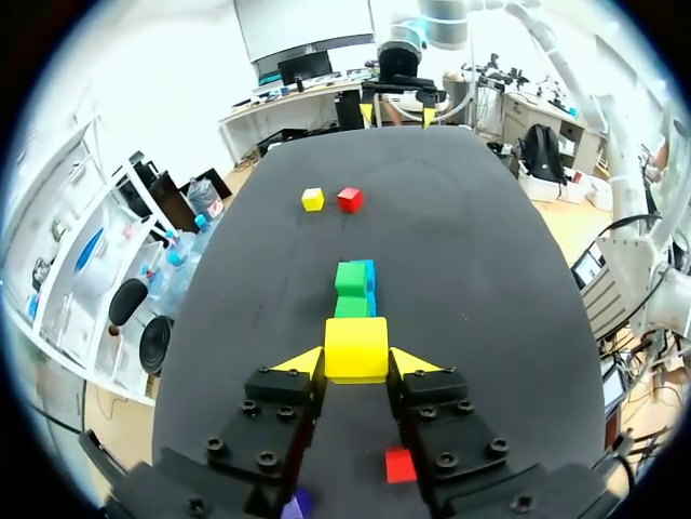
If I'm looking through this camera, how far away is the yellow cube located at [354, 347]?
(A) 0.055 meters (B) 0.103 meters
(B) 0.103 meters

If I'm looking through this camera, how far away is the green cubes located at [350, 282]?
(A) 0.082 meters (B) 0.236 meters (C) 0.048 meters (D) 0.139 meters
(B) 0.236 meters

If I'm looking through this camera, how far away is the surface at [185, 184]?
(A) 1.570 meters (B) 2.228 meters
(A) 1.570 meters

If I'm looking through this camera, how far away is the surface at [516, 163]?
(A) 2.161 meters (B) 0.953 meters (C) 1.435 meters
(C) 1.435 meters

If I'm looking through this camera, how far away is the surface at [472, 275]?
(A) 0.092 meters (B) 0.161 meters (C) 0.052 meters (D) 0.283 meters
(D) 0.283 meters

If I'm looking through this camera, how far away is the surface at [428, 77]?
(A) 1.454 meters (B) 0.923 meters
(A) 1.454 meters

